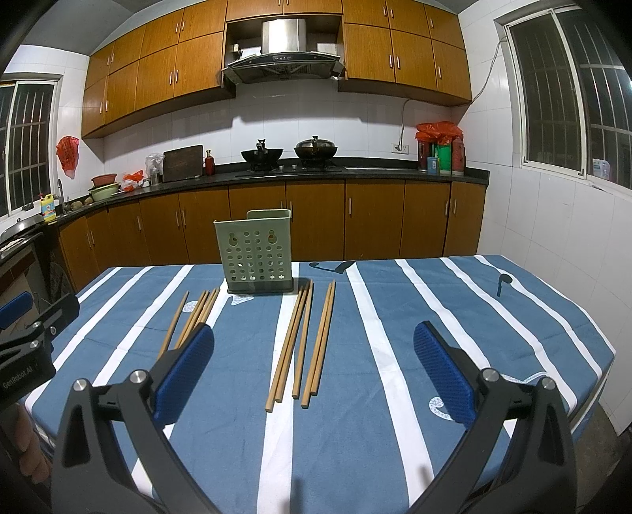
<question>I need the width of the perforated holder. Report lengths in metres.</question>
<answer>0.126m</answer>
